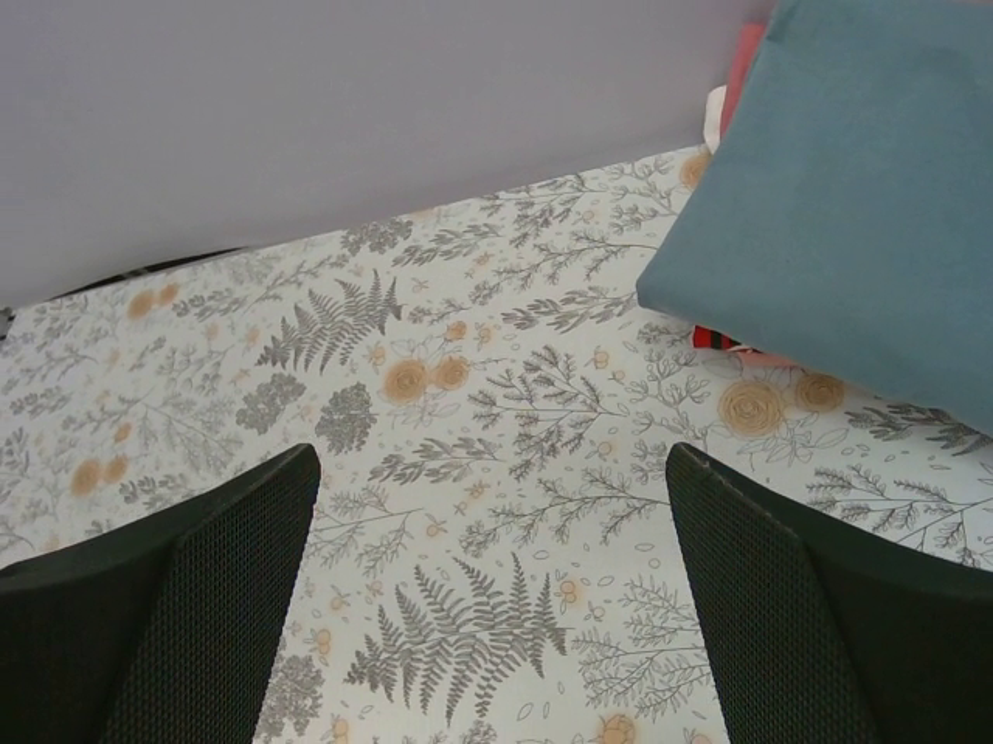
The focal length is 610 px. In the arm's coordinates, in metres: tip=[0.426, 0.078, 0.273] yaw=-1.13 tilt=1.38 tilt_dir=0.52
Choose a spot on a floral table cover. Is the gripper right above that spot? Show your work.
Floral table cover: pixel (484, 391)
Going straight down, the gripper lands at: (657, 602)
Gap right in the image ≈ -0.111 m
Gap up in the image ≈ 0.159 m
Image right, in the arm's axes = (cos(yaw), sin(yaw)) = (cos(-1.13), sin(-1.13)) = (0.427, -0.904)
Image up, in the arm's axes = (-sin(yaw), cos(yaw)) = (0.904, 0.427)
Move = gap right * image right + gap up * image up = -0.111 * (0.427, -0.904) + 0.159 * (0.904, 0.427) = (0.096, 0.168) m
Goal = tip + move = (0.426, 0.078) + (0.096, 0.168) = (0.522, 0.246) m
Distance to move = sqrt(0.096^2 + 0.168^2) = 0.193 m
Lined up (within 0.02 m)? 0.193 >= 0.02, so no
